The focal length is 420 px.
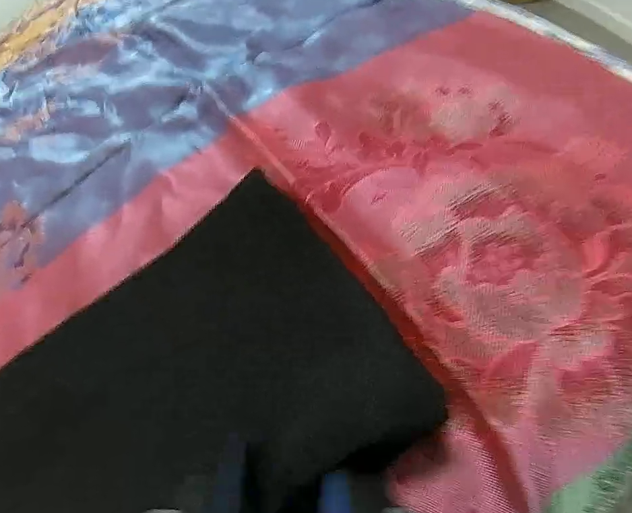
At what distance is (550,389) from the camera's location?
0.357 feet

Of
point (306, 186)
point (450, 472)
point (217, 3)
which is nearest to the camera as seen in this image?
point (450, 472)

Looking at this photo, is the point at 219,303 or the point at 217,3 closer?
the point at 219,303

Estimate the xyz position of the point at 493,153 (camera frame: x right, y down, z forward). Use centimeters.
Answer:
(8.2, -5.1, 17.7)

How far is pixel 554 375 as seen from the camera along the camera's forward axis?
11.1 centimetres

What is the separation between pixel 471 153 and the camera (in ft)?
0.60

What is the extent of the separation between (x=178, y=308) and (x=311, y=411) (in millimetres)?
68

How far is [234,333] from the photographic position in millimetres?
137

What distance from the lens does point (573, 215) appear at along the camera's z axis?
0.14 meters

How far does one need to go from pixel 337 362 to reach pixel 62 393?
0.389 feet

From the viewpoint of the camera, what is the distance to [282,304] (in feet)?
0.45

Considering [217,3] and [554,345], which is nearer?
[554,345]

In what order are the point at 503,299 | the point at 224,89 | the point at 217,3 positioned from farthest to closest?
the point at 217,3
the point at 224,89
the point at 503,299

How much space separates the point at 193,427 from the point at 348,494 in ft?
0.20

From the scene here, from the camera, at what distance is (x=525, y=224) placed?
14.8cm

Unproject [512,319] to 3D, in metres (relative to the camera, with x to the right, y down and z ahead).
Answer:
(0.066, 0.018, 0.127)

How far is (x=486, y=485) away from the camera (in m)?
0.10

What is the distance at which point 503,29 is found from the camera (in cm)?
24.0

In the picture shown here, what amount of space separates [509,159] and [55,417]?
227 millimetres

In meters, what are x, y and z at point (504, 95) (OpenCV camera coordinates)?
(0.103, -0.092, 0.200)

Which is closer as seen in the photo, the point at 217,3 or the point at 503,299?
the point at 503,299

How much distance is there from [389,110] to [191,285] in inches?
5.58

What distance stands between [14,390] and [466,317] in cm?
20.4
